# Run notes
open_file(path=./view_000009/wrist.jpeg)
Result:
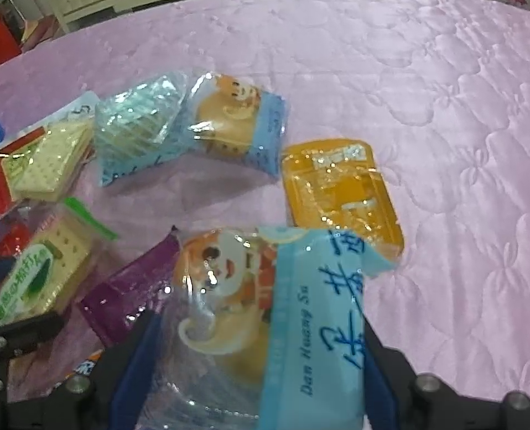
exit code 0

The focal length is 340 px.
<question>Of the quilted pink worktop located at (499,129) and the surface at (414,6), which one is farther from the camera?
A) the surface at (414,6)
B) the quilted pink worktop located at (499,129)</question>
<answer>A</answer>
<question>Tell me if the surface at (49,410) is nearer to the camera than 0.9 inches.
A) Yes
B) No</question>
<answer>B</answer>
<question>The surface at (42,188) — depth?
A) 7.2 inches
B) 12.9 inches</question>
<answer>A</answer>
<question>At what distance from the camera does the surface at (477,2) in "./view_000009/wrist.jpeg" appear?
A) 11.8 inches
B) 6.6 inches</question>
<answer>A</answer>
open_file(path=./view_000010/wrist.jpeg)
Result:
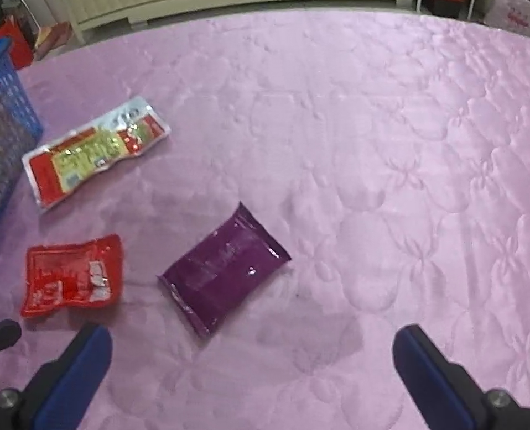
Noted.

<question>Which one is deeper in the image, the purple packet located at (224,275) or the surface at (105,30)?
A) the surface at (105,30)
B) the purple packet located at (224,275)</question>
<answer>A</answer>
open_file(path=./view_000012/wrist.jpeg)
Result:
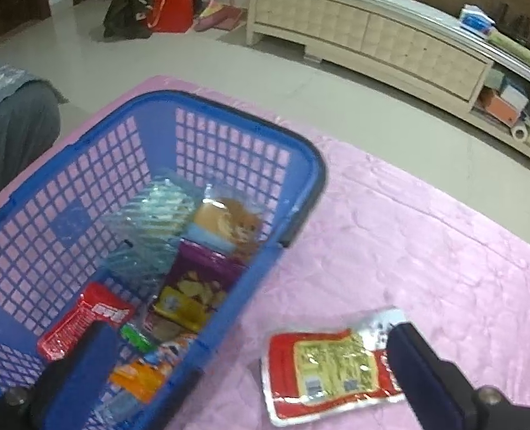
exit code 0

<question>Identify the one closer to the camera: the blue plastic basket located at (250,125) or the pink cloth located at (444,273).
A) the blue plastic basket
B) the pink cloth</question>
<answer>A</answer>
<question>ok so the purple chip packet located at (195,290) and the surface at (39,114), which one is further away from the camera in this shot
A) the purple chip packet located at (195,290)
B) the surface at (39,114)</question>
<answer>B</answer>
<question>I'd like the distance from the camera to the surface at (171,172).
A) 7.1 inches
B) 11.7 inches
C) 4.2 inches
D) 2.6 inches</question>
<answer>B</answer>
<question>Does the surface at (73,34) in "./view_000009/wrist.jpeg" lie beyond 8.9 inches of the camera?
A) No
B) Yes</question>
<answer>B</answer>
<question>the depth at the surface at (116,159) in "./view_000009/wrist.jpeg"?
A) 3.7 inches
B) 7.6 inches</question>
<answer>B</answer>
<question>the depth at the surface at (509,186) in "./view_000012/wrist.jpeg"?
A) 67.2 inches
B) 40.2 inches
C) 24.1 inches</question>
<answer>B</answer>
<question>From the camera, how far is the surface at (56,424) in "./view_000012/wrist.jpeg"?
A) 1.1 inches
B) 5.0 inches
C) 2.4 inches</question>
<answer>C</answer>
